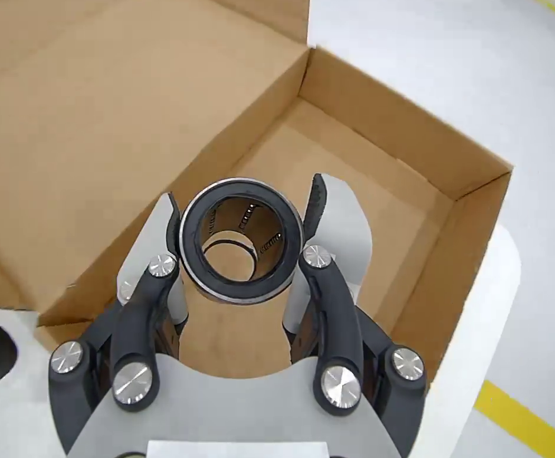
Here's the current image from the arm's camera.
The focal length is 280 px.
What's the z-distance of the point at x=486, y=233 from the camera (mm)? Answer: 243 mm
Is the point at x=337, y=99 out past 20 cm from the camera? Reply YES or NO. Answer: YES
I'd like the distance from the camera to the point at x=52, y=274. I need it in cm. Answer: 17.1 cm
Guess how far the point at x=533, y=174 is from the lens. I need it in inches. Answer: 38.7 in
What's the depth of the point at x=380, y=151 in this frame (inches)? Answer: 12.3 in
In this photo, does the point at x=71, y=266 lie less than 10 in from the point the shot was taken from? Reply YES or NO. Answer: YES
